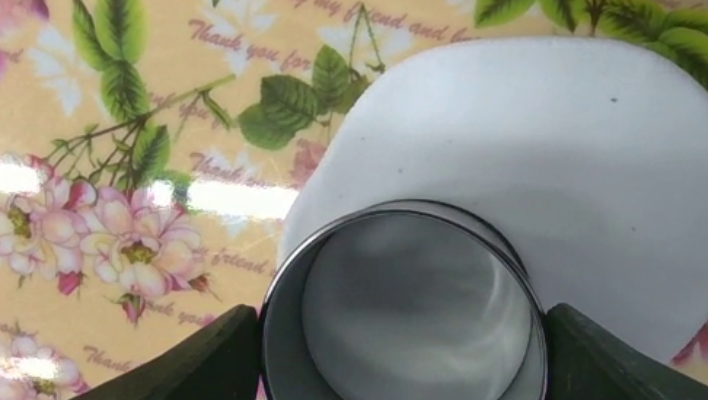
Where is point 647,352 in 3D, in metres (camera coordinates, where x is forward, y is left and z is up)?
(0.155, -0.076, -0.040)

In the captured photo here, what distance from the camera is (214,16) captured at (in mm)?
177

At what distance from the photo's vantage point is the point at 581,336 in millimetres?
114

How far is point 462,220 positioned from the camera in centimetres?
15.1

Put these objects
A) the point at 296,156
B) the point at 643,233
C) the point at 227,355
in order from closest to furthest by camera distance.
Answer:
1. the point at 227,355
2. the point at 643,233
3. the point at 296,156

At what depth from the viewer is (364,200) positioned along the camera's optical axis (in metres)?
0.166

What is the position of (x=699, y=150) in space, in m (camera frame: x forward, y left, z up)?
(0.146, -0.083, 0.012)

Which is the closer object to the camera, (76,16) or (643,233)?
(643,233)

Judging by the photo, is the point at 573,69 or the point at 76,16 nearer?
the point at 573,69

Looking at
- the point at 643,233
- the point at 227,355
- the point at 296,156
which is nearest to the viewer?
the point at 227,355

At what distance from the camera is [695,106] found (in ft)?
0.479

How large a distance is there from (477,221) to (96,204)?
0.364ft

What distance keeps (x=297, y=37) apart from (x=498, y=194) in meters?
0.068

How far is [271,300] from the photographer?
0.151 m

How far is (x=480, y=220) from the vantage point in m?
0.158

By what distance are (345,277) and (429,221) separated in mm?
27

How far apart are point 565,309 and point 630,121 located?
0.163ft

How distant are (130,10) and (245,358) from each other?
0.350 feet

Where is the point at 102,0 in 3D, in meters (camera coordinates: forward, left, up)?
(0.183, 0.069, 0.055)

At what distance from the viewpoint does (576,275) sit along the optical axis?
0.510 feet

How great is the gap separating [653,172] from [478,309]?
5.5 cm

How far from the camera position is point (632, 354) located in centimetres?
10.4

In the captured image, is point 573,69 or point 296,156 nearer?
point 573,69
